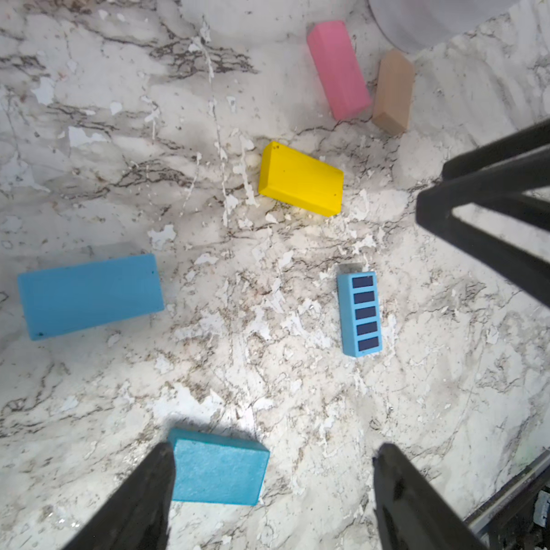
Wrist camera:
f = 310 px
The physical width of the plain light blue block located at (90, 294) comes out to 3cm.
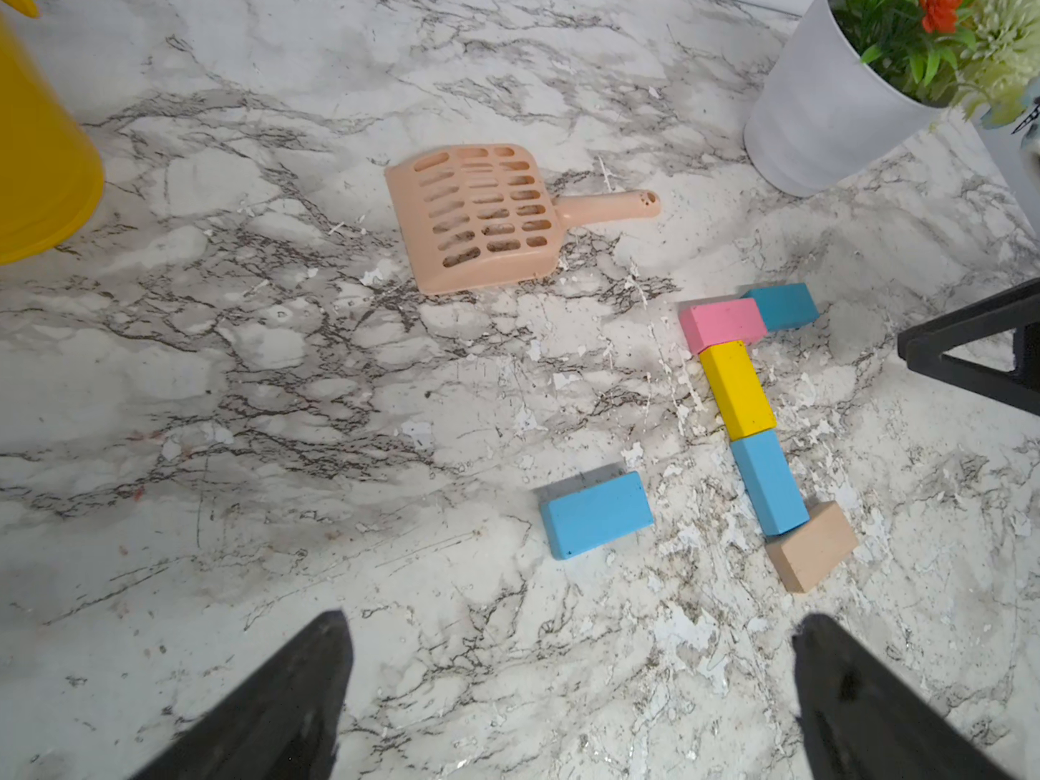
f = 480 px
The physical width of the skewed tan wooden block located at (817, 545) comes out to 3cm.
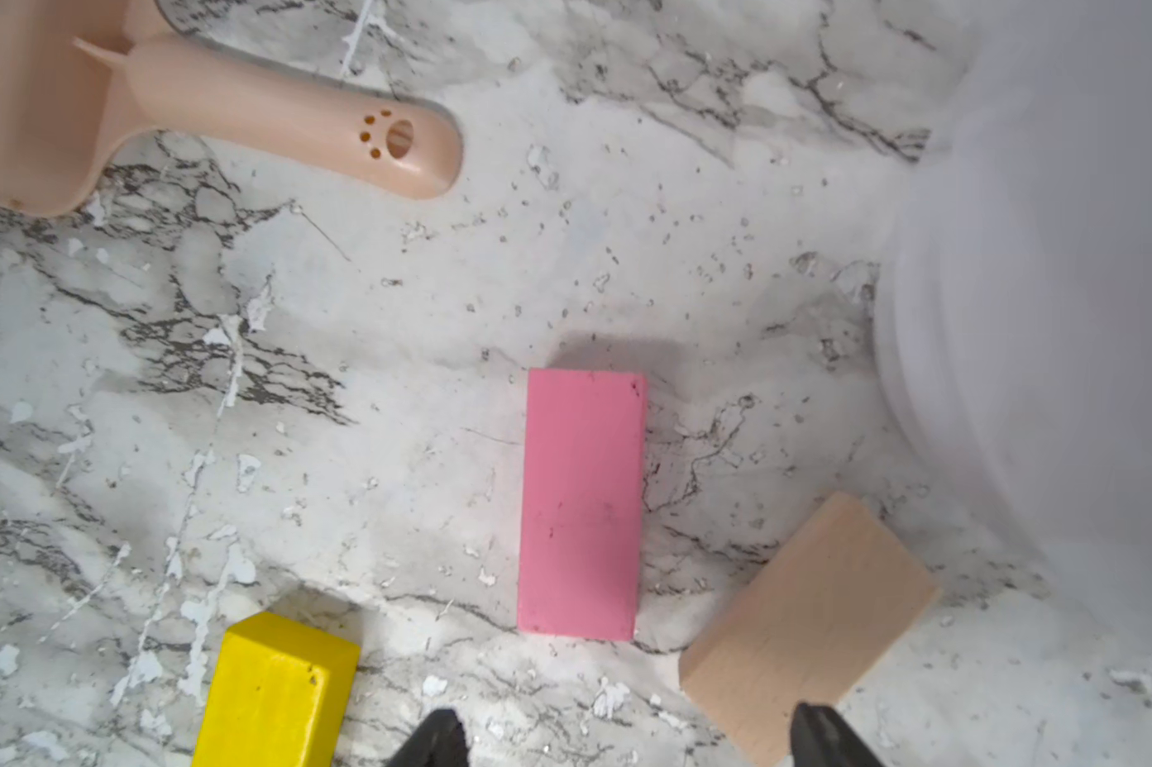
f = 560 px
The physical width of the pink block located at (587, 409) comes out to 3cm.
